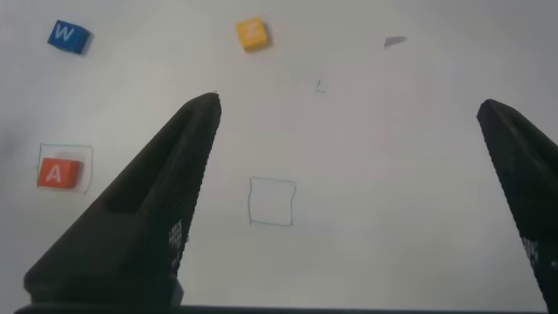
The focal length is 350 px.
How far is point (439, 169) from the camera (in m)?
0.40
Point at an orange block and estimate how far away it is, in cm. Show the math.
Position in the image: (58, 173)
Edge pixels: (40, 171), (76, 175)
Span in the image = √((76 − 40)² + (175 − 171)²) = 36 px
Actual span ≈ 3.5 cm
Distance from the camera = focal length × actual span / span in the image = 350 × 3.5 / 36 = 34.0 cm
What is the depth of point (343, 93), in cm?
40.6
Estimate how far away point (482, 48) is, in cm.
42.3
